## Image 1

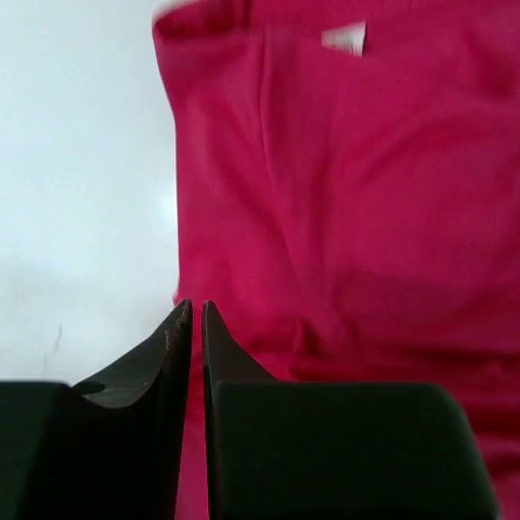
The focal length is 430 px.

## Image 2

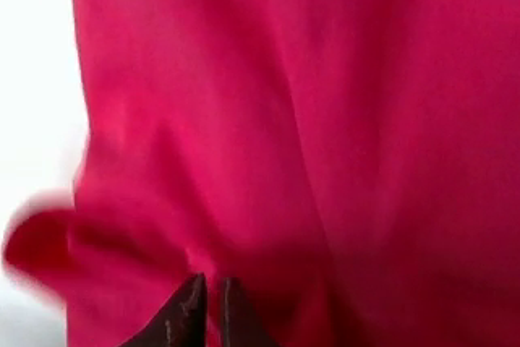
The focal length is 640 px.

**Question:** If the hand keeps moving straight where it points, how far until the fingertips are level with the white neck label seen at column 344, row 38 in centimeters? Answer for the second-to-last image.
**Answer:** 14.1 cm

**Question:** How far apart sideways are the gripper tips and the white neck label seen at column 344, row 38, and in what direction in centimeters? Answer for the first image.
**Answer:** right: 7.1 cm

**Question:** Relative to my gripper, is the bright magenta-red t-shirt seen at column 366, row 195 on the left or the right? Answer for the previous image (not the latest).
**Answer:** right

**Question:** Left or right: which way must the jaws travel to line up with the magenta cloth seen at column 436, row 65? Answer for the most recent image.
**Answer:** right

